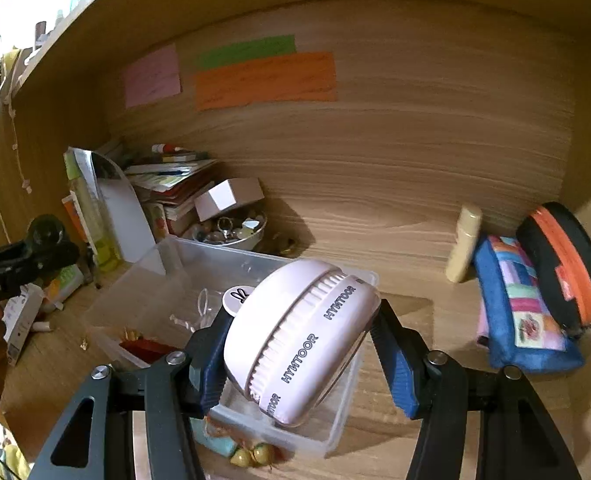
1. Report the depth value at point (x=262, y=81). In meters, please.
0.305 m
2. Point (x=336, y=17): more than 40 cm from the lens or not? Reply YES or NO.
NO
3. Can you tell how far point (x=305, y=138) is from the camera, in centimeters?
33.1 cm
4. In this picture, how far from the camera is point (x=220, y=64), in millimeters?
307 mm
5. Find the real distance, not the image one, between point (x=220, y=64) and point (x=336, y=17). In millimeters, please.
170 mm
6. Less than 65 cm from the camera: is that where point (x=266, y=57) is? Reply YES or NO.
YES
